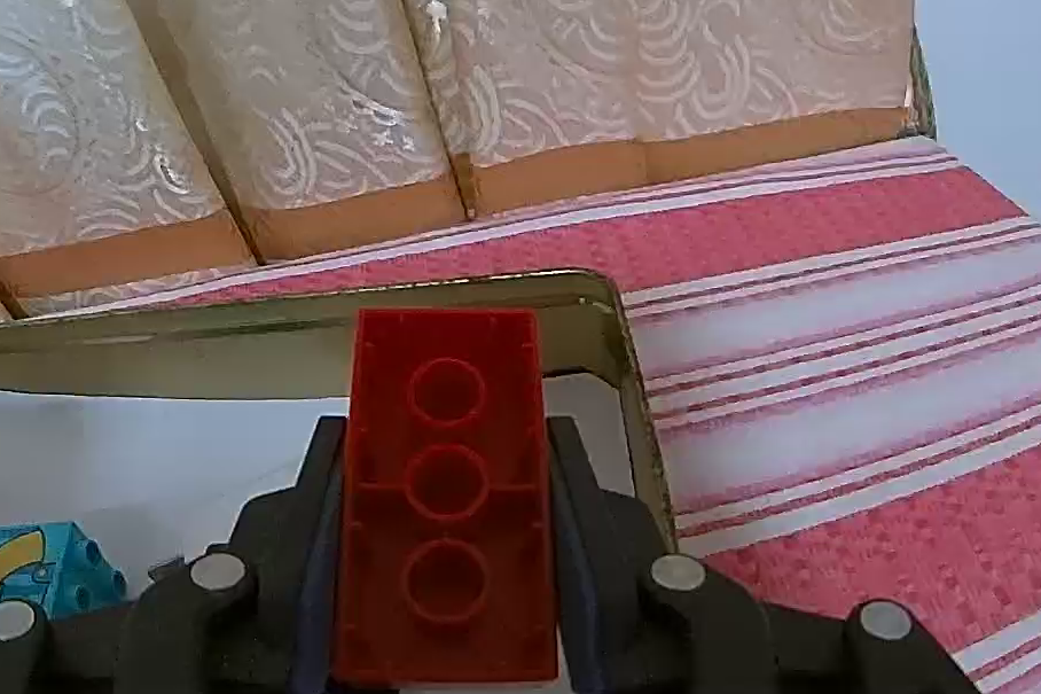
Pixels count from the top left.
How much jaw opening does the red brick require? 3.1 cm.
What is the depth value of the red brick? 10.4 cm.
